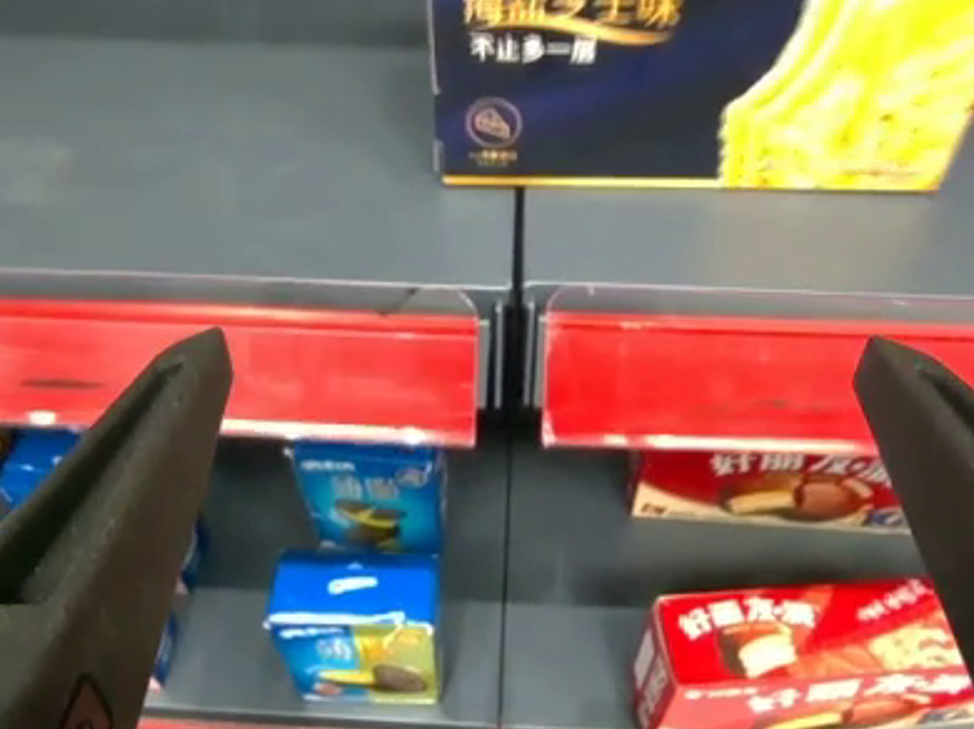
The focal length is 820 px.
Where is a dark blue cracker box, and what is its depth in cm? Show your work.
Location: (353, 607)
Endpoints: (268, 627), (435, 627)
Size in the image = 435 - 268 = 167 px
Real size ≈ 9.7 cm
Distance = focal length × real size / size in the image = 820 × 9.7 / 167 = 47.6 cm
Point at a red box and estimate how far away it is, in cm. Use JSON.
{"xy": [770, 662], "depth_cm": 47.4}
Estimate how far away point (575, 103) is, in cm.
25.0
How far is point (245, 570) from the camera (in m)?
0.620
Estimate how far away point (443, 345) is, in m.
0.246
